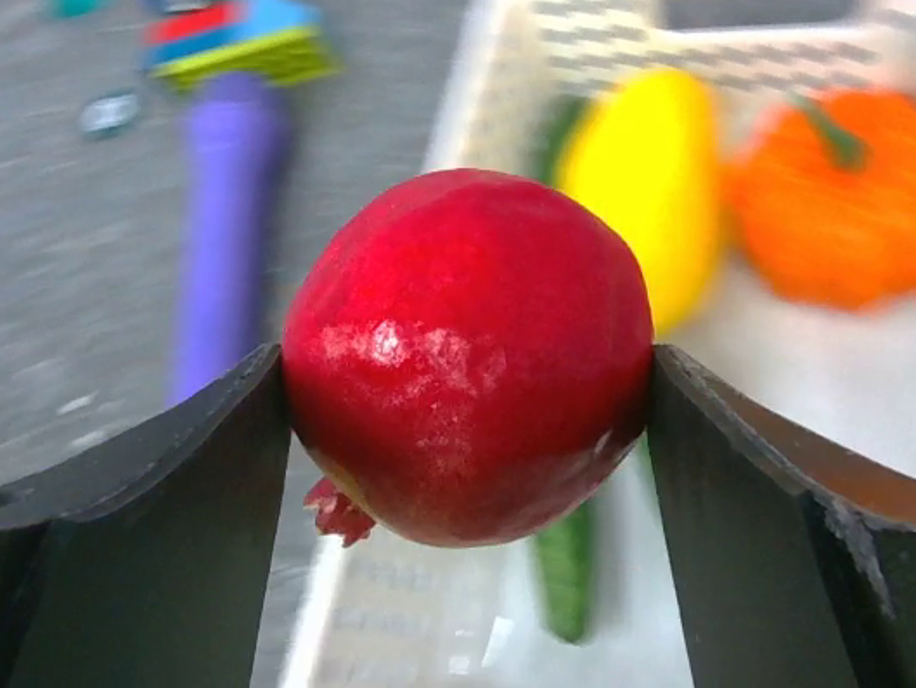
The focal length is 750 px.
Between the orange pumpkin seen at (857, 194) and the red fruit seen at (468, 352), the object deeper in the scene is the orange pumpkin.
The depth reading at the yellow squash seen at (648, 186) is 275 millimetres.
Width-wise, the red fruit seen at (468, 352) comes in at 66 millimetres.
